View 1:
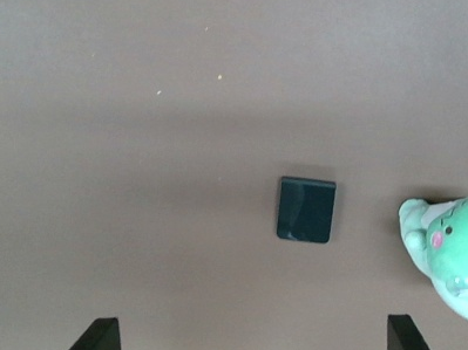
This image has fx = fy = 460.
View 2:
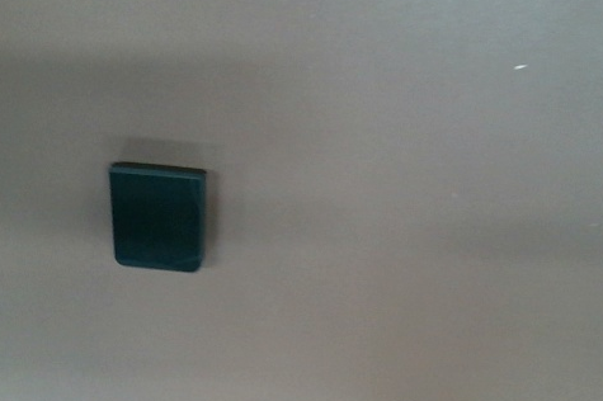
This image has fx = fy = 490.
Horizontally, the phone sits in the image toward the left.
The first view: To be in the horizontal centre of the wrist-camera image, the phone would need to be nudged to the left.
